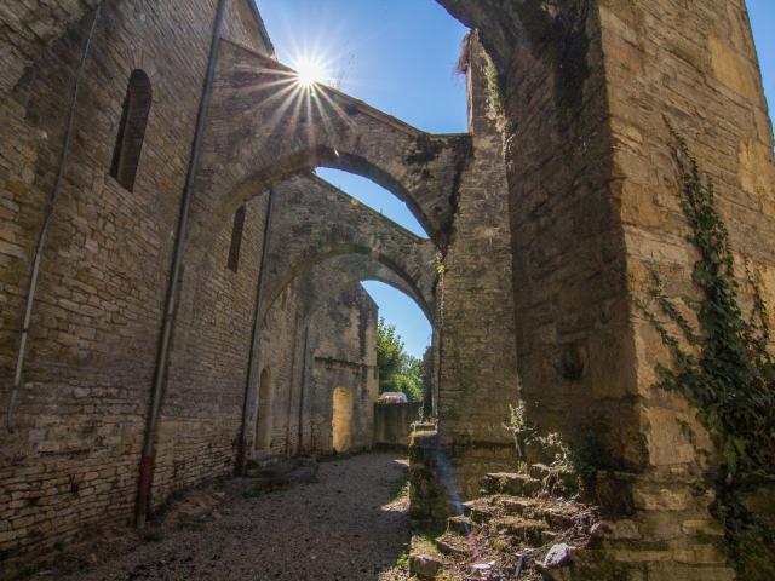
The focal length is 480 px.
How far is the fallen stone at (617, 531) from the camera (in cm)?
213.7
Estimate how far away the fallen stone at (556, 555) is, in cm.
220.7
